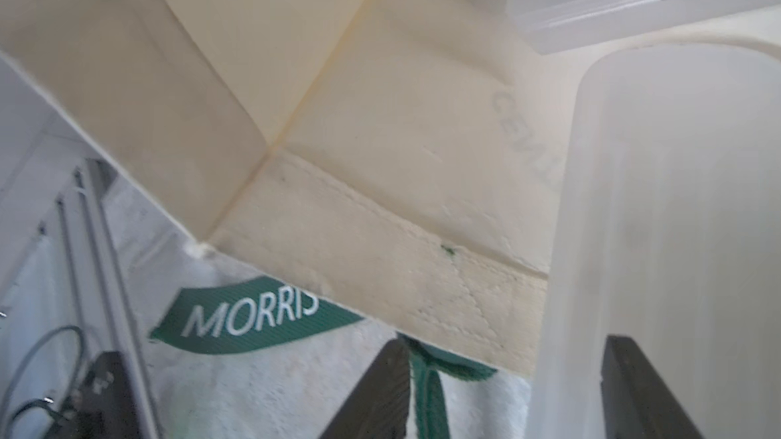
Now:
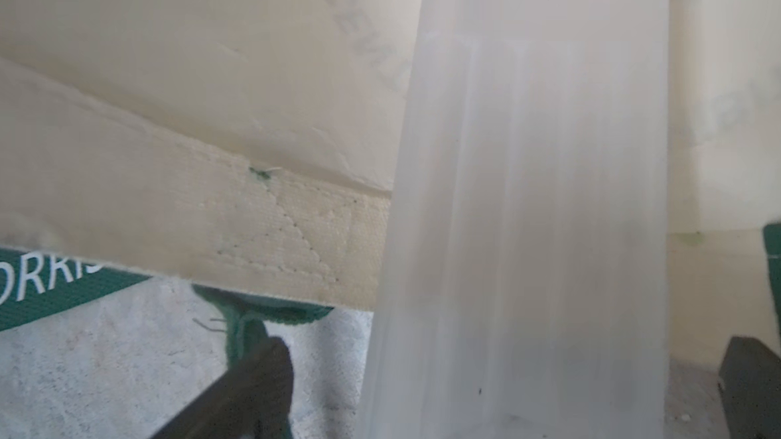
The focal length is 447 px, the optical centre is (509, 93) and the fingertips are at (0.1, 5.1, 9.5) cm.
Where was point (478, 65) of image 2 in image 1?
[623, 166]
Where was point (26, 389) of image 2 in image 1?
[256, 403]
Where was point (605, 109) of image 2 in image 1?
[744, 209]
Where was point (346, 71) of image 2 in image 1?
[508, 166]
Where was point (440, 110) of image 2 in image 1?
[589, 206]
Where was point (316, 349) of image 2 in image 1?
[475, 408]
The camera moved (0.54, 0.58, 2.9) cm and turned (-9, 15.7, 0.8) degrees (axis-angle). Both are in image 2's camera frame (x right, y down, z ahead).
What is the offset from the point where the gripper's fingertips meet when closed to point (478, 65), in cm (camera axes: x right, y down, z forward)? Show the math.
In image 1: (623, 166)
Lens distortion: small, but non-square pixels can throw off triangulation
Depth by eye ~ 13.9 cm
Right of the camera = (x - centre x) * depth / focal length = (478 - 509) * 13.9 / 447 = -1.0 cm
Down from the camera = (y - centre y) * depth / focal length = (65 - 93) * 13.9 / 447 = -0.9 cm
From the fingertips = (right, down, depth) - fingertips = (-1.0, -0.9, 13.9) - (0.1, 5.1, 9.5) = (-1.1, -6.0, 4.4) cm
Between the fingers? no
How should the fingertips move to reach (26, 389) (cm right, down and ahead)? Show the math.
In image 1: (256, 403)
Lens distortion: small
With the camera's turn undone = (256, 403) rotated by (9, -15.7, -0.8) degrees = (105, 365)
Disparity in x = 105 - 26 = 79 px
Pixels from centre = 105 - 509 = -404 px
Depth = (focal length * move right - pixels from centre * move ahead) / disparity = (447 * 0.54 - (-404) * 2.9) / 79 = (241.38 - (-1171.6)) / 79 = 1412.98 / 79 = 17.9 cm
Right of the camera ~ -19.5 cm
Down from the camera ~ 11.1 cm
From the fingertips = (right, down, depth) - fingertips = (-19.5, 11.1, 17.9) - (0.1, 5.1, 9.5) = (-19.6, 6.0, 8.4) cm
Between the fingers? no
